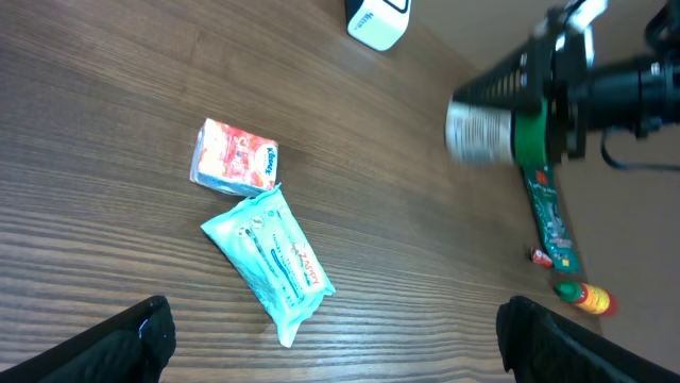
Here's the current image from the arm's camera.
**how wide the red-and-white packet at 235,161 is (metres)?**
0.072 metres

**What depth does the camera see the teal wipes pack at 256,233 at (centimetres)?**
Its depth is about 29.2 centimetres.

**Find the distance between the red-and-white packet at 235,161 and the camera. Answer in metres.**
0.304 metres from the camera.

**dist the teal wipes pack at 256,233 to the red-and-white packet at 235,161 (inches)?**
My estimate is 2.6 inches.

